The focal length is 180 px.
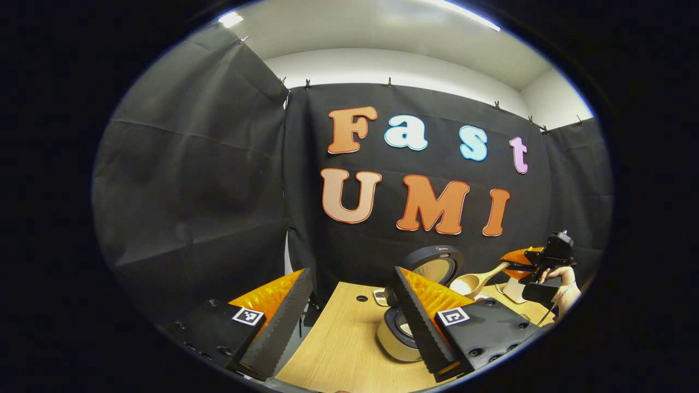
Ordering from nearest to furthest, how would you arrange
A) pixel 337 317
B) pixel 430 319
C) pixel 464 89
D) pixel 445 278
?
pixel 430 319
pixel 445 278
pixel 337 317
pixel 464 89

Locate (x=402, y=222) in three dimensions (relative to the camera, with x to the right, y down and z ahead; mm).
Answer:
(273, 139, 865)

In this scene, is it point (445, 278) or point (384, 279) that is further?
point (384, 279)

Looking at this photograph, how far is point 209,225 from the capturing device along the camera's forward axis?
1.531ft

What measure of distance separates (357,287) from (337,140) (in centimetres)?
94.1

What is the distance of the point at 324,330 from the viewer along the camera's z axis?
455 mm

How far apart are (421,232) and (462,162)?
19.61 inches

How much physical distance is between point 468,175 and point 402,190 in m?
0.40

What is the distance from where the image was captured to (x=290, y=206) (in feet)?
3.28

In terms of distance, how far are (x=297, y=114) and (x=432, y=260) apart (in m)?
1.13

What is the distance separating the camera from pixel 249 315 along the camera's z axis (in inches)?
2.38

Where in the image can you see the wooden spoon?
(473,282)

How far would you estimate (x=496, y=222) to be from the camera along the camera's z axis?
2.477 ft

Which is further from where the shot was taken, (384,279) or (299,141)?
(299,141)

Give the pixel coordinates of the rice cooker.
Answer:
[391,343]

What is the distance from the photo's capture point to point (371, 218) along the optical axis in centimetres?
90.5

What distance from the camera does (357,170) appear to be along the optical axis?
35.86 inches

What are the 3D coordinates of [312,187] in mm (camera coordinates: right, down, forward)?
(-215, -75, 1005)

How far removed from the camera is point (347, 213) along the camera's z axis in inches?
36.88
